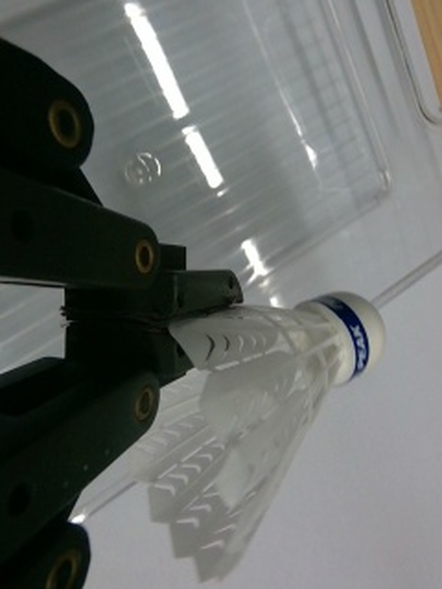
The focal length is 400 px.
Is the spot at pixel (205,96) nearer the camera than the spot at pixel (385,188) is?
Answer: yes
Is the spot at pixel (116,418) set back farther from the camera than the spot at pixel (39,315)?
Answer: no
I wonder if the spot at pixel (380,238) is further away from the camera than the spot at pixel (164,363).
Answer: yes
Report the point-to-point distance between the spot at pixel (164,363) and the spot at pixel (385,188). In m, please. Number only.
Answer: 0.188
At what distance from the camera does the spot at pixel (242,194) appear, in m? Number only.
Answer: 0.196
